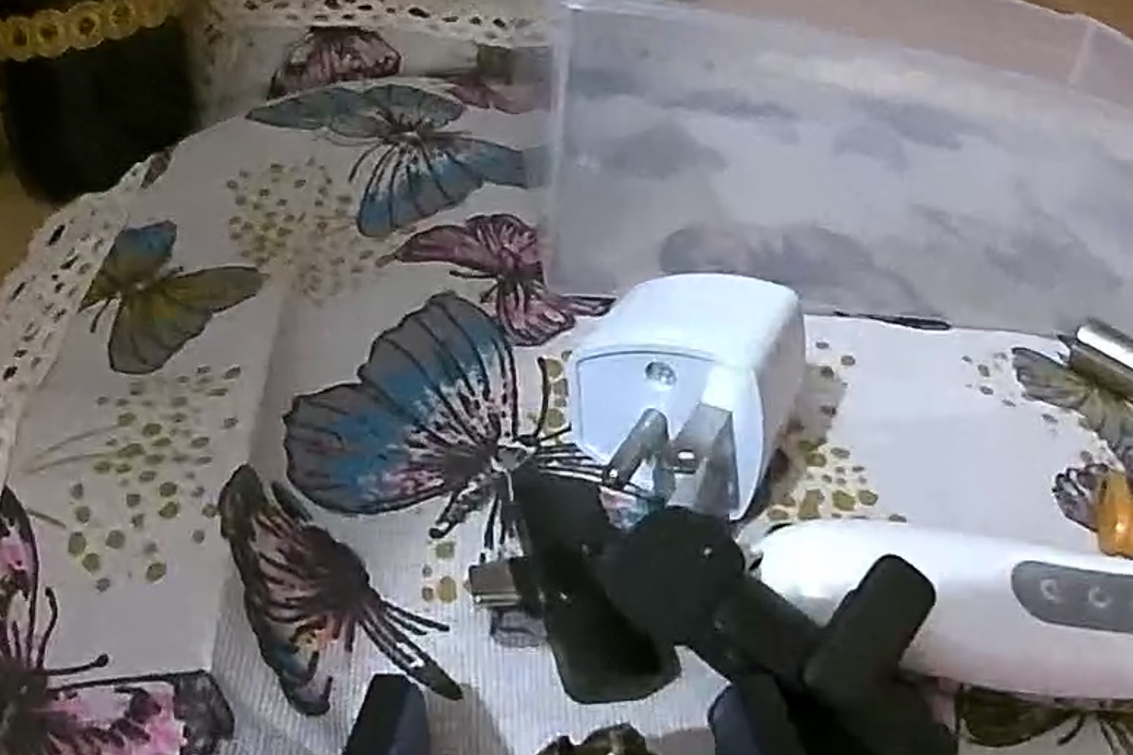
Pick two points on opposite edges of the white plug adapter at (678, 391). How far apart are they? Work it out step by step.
True size ≈ 4.1 cm
Edges: (647, 490), (716, 274)
Size in the image = √((716 − 647)² + (490 − 274)²) = 227 px
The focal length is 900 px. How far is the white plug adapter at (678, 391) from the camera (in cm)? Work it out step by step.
Distance from the camera = focal length × true size ÷ size in the image = 900 × 4.1 ÷ 227 = 16.3 cm
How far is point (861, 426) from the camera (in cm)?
19.0
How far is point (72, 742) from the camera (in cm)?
11.2
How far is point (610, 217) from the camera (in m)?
0.195
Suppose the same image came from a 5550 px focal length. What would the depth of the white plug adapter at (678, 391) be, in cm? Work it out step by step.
Distance from the camera = focal length × true size ÷ size in the image = 5550 × 4.1 ÷ 227 = 100.2 cm
